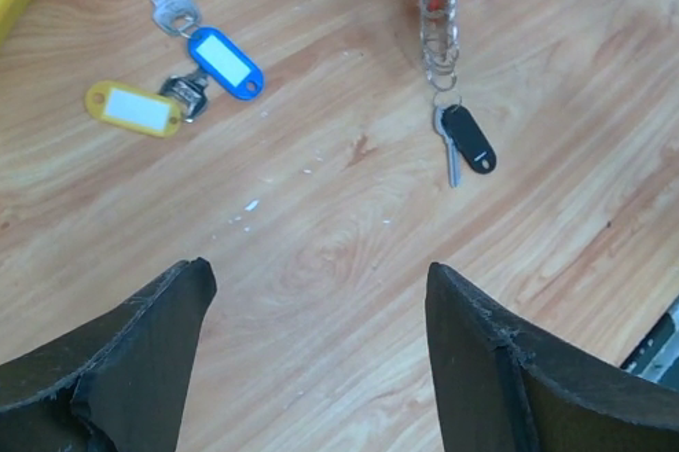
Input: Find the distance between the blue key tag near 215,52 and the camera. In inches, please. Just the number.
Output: 13.0
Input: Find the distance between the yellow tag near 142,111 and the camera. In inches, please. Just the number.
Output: 12.2
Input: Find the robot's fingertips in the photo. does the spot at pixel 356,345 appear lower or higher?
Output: lower
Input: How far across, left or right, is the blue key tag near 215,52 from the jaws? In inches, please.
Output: 2.2 to the left
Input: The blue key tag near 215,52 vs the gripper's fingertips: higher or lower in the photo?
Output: higher
